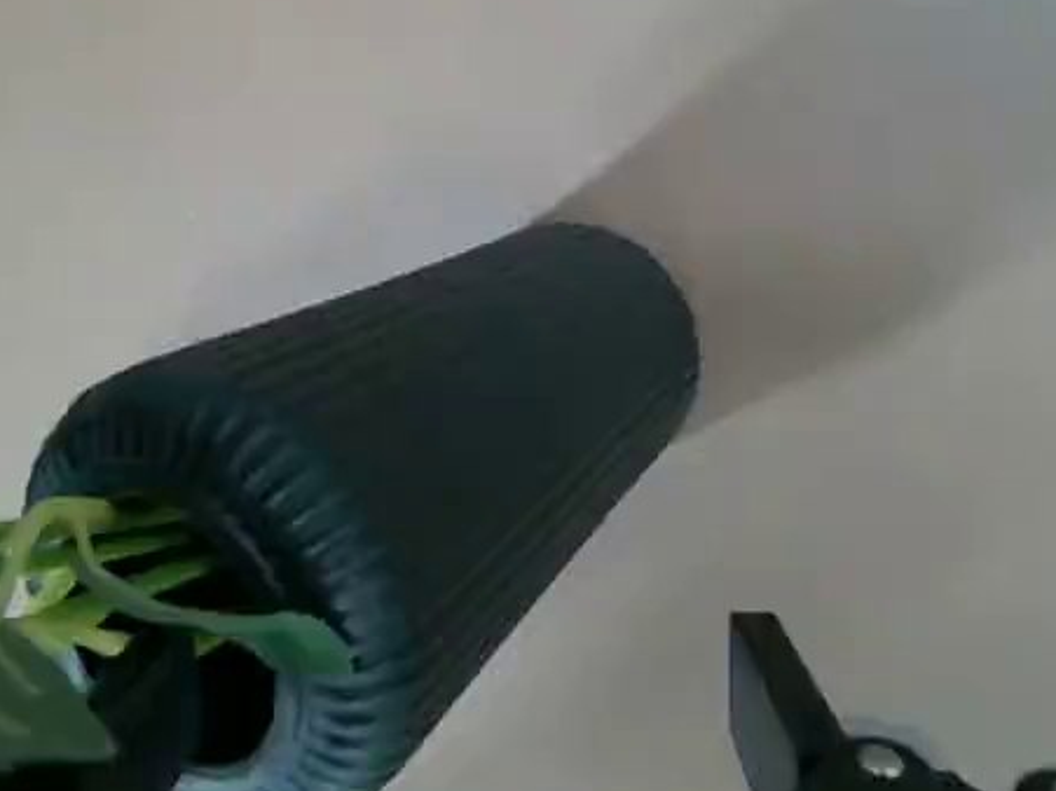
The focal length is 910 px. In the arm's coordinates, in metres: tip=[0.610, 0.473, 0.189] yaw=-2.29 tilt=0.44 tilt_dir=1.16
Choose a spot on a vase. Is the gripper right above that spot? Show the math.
Vase: at (506, 408)
Where the gripper would land: (572, 503)
Offset right in the picture: about -0.014 m
Offset up in the picture: about 0.021 m
Picture right, in the arm's axes = (cos(yaw), sin(yaw)) = (cos(-2.29), sin(-2.29)) = (-0.659, -0.752)
Picture up, in the arm's axes = (-sin(yaw), cos(yaw)) = (0.752, -0.659)
Move = offset right * picture right + offset up * picture up = -0.014 * (-0.659, -0.752) + 0.021 * (0.752, -0.659) = (0.025, -0.003) m
Goal = tip + move = (0.610, 0.473) + (0.025, -0.003) = (0.635, 0.470) m
Length of the move = sqrt(0.025^2 + (-0.003)^2) = 0.025 m
Lined up (within 0.02 m)? 0.025 >= 0.02, so no
